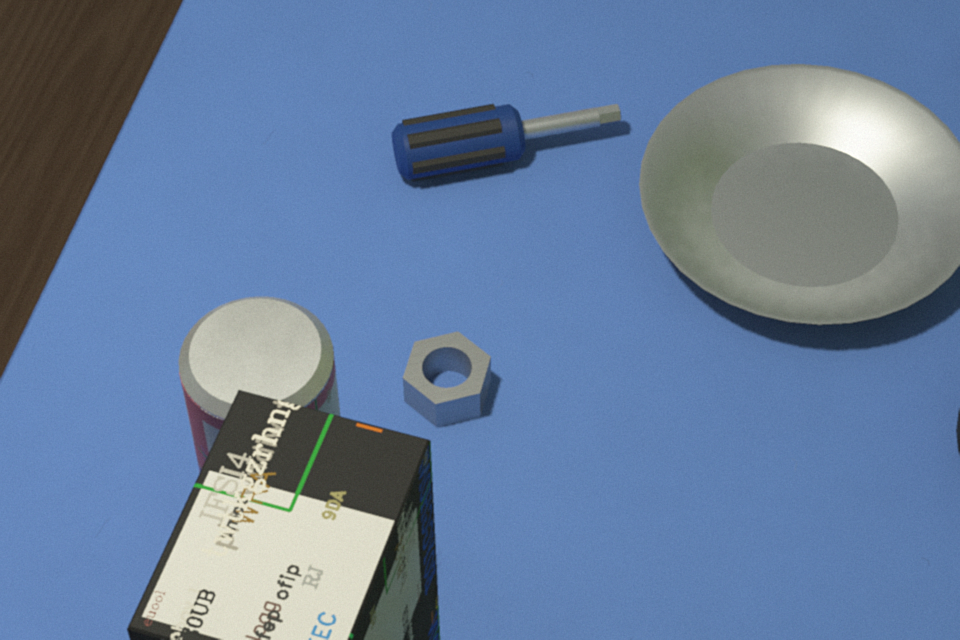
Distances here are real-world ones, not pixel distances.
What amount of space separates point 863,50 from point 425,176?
0.710 feet

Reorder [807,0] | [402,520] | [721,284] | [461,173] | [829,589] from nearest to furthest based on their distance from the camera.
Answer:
[402,520] < [829,589] < [721,284] < [461,173] < [807,0]

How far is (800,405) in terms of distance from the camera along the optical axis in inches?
34.80

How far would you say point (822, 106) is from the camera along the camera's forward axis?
0.964 meters

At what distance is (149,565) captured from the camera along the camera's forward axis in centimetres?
84.2

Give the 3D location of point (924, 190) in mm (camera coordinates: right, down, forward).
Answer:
(192, -56, 938)

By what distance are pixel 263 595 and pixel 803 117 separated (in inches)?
16.54

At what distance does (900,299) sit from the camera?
891mm

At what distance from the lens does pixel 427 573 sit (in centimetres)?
72.5

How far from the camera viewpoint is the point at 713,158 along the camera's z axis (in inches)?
37.52

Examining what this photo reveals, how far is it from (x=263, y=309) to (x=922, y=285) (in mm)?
297

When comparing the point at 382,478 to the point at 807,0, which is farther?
the point at 807,0

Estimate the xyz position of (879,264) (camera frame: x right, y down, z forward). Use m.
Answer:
(0.170, -0.024, 0.921)

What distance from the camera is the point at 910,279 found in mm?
903

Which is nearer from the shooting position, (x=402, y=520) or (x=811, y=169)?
(x=402, y=520)

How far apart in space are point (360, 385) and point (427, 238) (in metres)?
0.082

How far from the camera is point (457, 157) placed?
3.090 feet

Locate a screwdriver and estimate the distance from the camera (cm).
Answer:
(480, 137), 94.1 cm
